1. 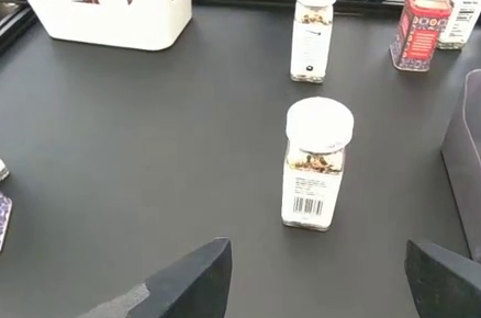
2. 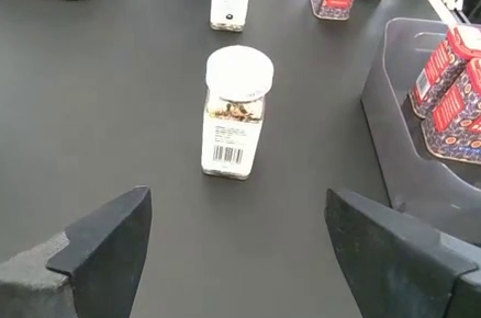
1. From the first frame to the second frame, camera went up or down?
down
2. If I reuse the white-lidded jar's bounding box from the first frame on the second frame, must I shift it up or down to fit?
up
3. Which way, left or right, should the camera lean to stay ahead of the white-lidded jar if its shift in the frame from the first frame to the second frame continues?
left
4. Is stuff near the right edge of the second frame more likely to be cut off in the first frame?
yes
